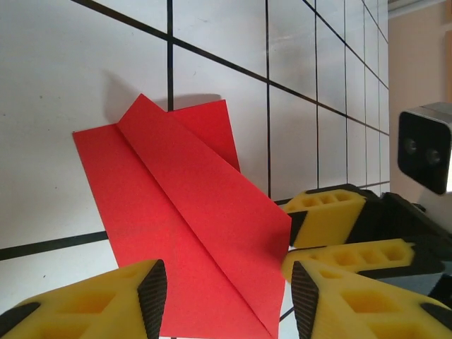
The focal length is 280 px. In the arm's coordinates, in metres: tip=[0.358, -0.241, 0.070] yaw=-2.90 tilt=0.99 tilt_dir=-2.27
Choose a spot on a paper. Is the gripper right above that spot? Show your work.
Paper: pixel (191, 212)
Where the gripper would land: (129, 247)
Error right in the image ≈ 0.032 m
Error up in the image ≈ 0.016 m
Image right, in the arm's axes = (cos(yaw), sin(yaw)) = (cos(-2.90), sin(-2.90)) = (-0.971, -0.239)
Image up, in the arm's axes = (-sin(yaw), cos(yaw)) = (0.239, -0.971)
Move = error right × image right + error up × image up = 0.032 × (-0.971, -0.239) + 0.016 × (0.239, -0.971) = (-0.027, -0.023) m
Goal = tip + move = (0.358, -0.241) + (-0.027, -0.023) = (0.331, -0.264) m
Length of the move = √((-0.027)² + (-0.023)²) = 0.035 m
Lined up (within 0.02 m)? 0.035 ≥ 0.02, so no
